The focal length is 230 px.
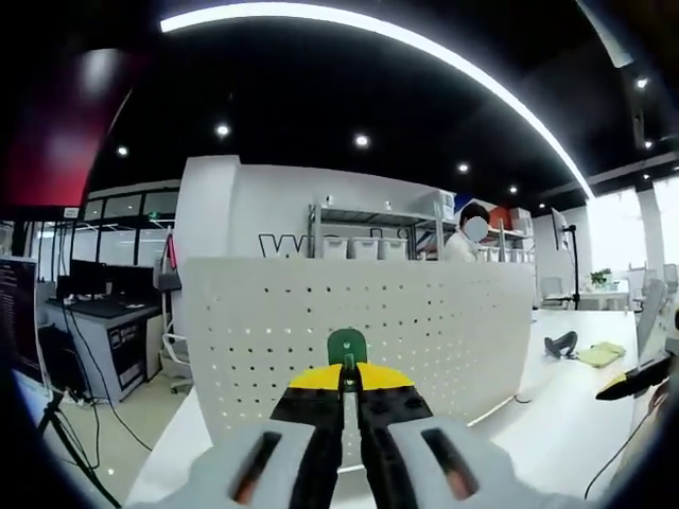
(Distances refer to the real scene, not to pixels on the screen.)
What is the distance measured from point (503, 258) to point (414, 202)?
5.780 ft

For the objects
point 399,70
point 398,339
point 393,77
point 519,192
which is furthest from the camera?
point 519,192

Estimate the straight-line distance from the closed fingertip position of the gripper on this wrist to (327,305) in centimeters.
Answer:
15.6

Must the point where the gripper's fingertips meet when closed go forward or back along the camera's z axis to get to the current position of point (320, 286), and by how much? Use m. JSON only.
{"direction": "forward", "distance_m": 0.155}

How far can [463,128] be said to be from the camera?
2.328 metres

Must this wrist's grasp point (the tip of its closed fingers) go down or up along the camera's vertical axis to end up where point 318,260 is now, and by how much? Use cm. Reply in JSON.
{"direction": "up", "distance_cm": 5.0}

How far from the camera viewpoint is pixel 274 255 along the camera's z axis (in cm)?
259.3

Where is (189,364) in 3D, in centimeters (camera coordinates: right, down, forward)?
(-118.3, 79.4, 126.2)

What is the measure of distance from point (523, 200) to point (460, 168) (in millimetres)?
2512

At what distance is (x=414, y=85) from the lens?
1.741 metres

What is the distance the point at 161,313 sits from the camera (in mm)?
1739

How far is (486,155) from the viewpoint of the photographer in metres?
2.807

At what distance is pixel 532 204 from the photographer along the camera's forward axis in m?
4.052

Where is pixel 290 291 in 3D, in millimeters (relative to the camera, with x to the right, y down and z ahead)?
(-68, 39, 270)

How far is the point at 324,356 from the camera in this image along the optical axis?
27.3 cm

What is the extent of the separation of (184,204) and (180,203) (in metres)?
0.051

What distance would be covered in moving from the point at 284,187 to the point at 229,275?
8.929ft

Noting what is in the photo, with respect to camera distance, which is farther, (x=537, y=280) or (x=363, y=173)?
(x=537, y=280)

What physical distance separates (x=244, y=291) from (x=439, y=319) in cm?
28.9

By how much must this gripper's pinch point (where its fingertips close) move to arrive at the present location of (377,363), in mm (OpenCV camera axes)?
(48, 96, 168)

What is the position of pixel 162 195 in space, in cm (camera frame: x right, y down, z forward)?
(-288.1, -101.1, 256.4)

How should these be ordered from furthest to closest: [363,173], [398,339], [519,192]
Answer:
[519,192] → [363,173] → [398,339]

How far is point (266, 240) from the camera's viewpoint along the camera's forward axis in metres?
2.586

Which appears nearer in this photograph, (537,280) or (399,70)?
(399,70)

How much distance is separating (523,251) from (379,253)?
3.176m

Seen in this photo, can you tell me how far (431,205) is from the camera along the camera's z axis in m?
2.898

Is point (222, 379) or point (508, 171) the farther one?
point (508, 171)
